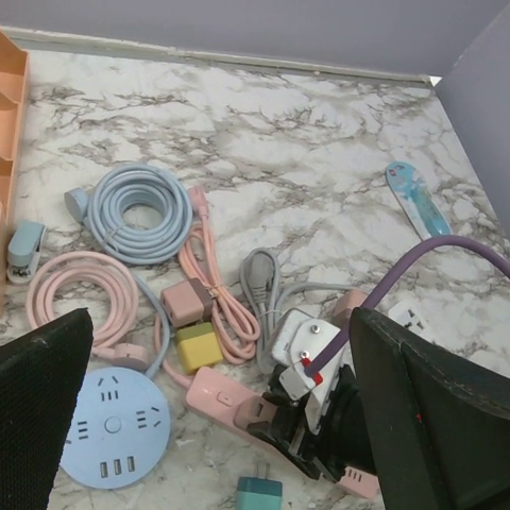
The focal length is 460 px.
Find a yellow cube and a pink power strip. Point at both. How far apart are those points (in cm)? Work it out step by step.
Yellow cube: pixel (197, 339), depth: about 48.9 cm
Pink power strip: pixel (215, 395), depth: about 46.9 cm
Gap in the image plane: about 5.8 cm
Depth gap = 48.9 - 46.9 = 2.0 cm
Straight-line distance = sqrt(gap in the image plane^2 + depth gap^2) = sqrt(5.8^2 + 2.0^2) = 6.1 cm
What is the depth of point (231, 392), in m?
0.48
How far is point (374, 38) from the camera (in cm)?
79.9
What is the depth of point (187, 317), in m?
0.48
